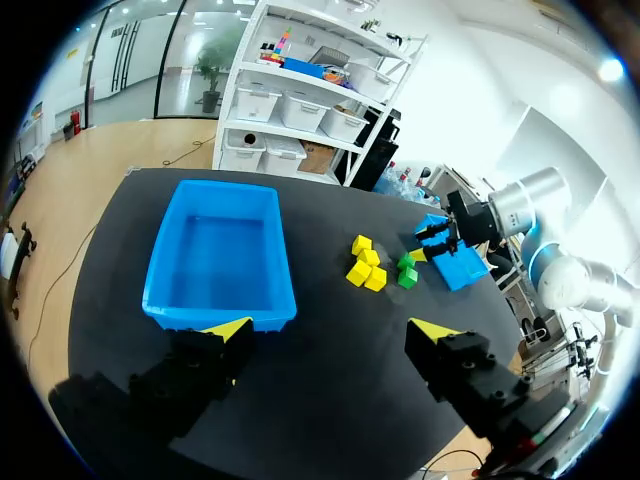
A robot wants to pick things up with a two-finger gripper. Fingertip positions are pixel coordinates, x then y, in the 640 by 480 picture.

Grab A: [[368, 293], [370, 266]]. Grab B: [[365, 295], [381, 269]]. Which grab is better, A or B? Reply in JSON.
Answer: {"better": "B", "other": "blocked"}

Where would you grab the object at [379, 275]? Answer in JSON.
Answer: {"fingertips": [[344, 274], [382, 289]]}

